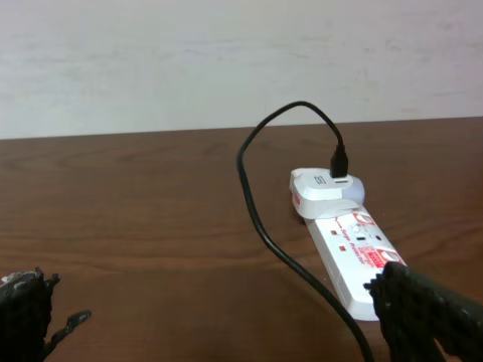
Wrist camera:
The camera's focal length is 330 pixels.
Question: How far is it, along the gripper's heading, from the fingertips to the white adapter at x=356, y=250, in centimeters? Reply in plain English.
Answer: The white adapter at x=356, y=250 is 17.1 cm ahead.

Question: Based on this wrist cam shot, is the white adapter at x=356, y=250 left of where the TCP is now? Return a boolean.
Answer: false

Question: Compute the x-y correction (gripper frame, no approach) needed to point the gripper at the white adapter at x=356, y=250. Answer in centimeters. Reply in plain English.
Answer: Shift 13.6 cm right and 11.0 cm down.

